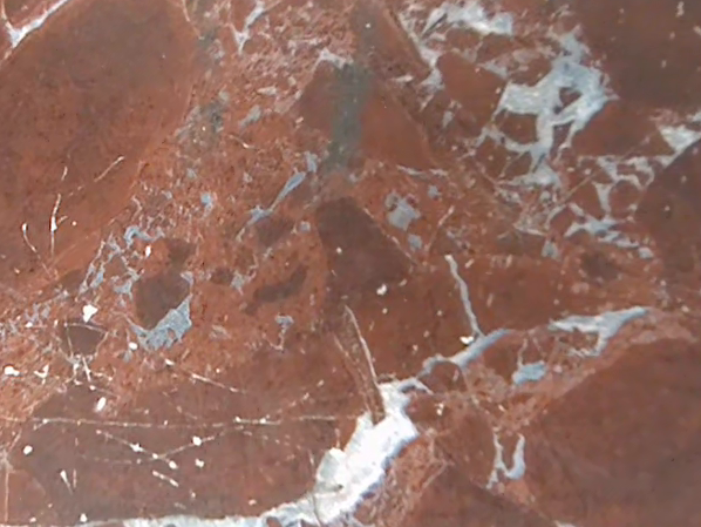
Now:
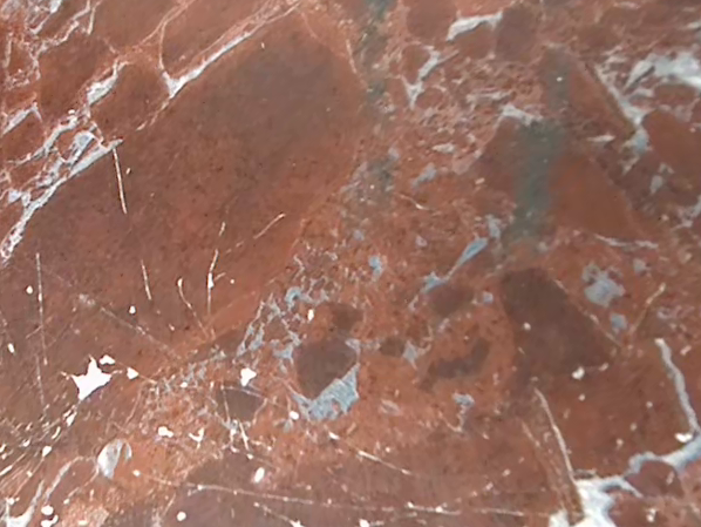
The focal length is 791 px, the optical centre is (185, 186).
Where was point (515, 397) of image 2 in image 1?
[328, 314]
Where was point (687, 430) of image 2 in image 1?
[469, 333]
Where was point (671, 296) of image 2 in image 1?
[458, 217]
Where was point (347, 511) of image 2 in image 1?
[181, 430]
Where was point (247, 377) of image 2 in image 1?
[89, 313]
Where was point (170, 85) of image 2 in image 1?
[12, 34]
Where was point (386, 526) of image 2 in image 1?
[216, 440]
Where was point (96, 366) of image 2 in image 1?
out of view
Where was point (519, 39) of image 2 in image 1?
out of view
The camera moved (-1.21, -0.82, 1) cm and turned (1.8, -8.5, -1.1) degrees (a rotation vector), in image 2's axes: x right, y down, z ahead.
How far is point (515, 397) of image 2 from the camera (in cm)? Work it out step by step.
In image 1: (328, 314)
Lens distortion: small, but non-square pixels can throw off triangulation
Depth by eye ≈ 19.2 cm
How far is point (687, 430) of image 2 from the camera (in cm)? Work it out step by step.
In image 1: (469, 333)
Lens distortion: small, but non-square pixels can throw off triangulation
Depth by eye ≈ 17.5 cm
